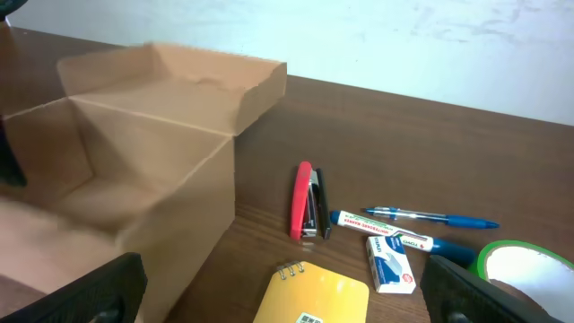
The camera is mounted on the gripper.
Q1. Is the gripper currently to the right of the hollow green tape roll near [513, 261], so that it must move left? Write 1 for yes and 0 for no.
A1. 0

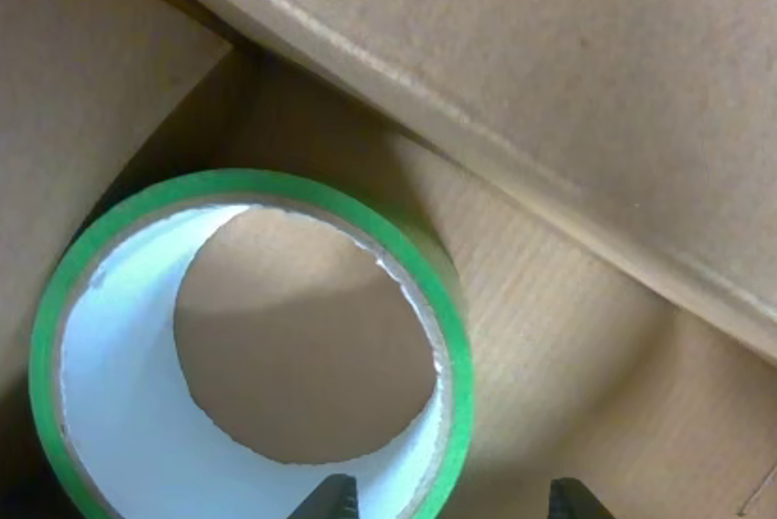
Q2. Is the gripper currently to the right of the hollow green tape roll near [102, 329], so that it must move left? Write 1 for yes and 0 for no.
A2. 1

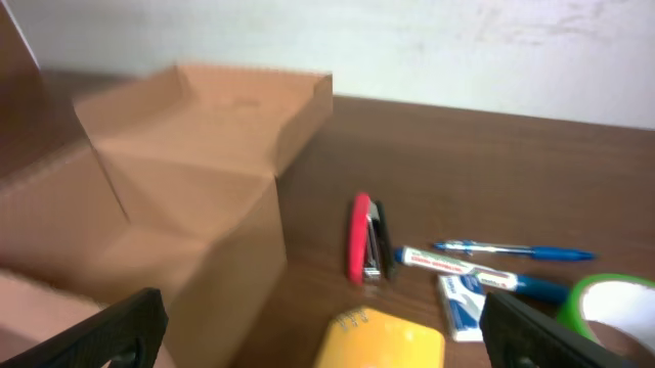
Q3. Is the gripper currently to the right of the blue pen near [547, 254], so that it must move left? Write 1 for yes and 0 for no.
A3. 0

